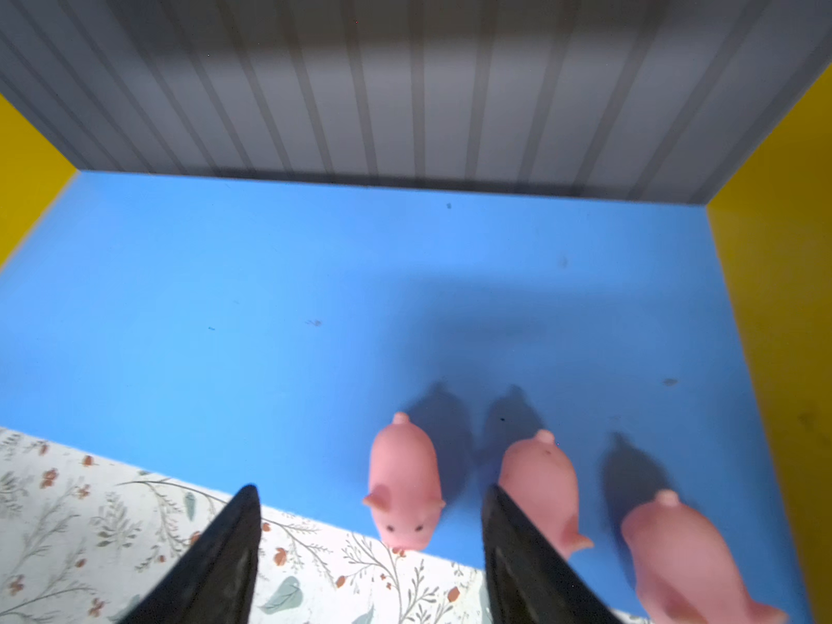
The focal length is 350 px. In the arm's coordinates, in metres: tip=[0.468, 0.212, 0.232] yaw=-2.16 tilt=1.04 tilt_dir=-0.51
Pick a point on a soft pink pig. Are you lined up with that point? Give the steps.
Soft pink pig: pixel (536, 479)
Where the gripper would land if lowered vertically: (387, 515)
Error right in the image ≈ 0.060 m
Error up in the image ≈ 0.010 m
Image right, in the arm's axes = (cos(yaw), sin(yaw)) = (cos(-2.16), sin(-2.16)) = (-0.556, -0.831)
Image up, in the arm's axes = (-sin(yaw), cos(yaw)) = (0.831, -0.556)
Move = error right × image right + error up × image up = 0.060 × (-0.556, -0.831) + 0.010 × (0.831, -0.556) = (-0.025, -0.055) m
New position = tip + move = (0.468, 0.212) + (-0.025, -0.055) = (0.443, 0.157) m
Length of the move = √((-0.025)² + (-0.055)²) = 0.060 m
Lined up (within 0.02 m)? 0.060 ≥ 0.02, so no
